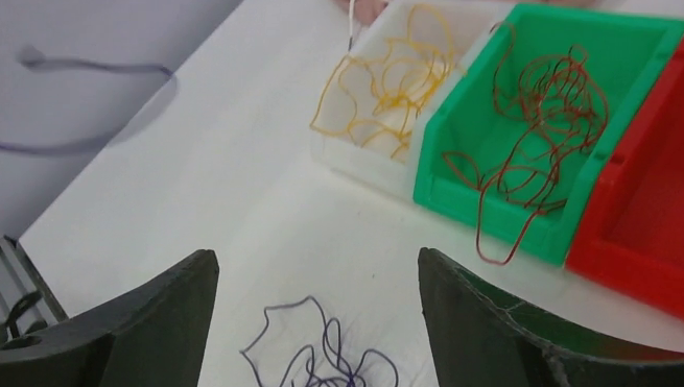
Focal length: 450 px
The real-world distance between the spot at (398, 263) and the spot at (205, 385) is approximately 198 mm.
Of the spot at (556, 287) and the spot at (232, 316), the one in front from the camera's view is the spot at (556, 287).
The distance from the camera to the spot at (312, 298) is 390 mm.
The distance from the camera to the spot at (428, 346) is 333 mm.
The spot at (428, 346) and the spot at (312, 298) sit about 108 mm from each other.
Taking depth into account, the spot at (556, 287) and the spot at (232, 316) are 271 mm apart.
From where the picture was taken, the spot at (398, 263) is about 379 mm away.
